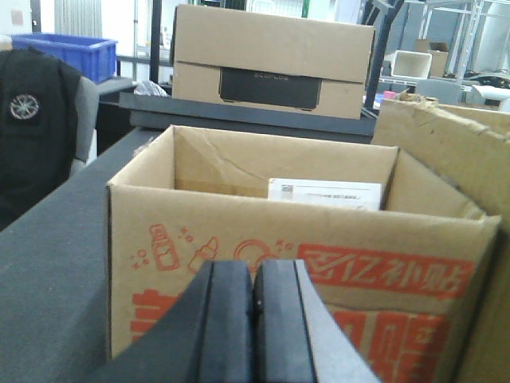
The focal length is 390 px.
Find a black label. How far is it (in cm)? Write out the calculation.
Location: (270, 89)
Endpoints: (220, 83), (319, 94)
Size in pixels = sqrt((319 - 220)**2 + (94 - 83)**2) = 100 px
Actual size ~ 23.7 cm
Depth = focal length * actual size / size in pixels = 390 * 23.7 / 100 = 92.4 cm
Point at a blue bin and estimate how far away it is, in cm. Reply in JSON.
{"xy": [63, 52], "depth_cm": 127.6}
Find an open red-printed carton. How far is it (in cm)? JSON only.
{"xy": [383, 239], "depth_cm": 20.5}
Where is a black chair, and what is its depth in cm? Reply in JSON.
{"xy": [32, 128], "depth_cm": 95.4}
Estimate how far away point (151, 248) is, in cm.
20.7
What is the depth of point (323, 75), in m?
0.93
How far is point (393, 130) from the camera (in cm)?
36.4
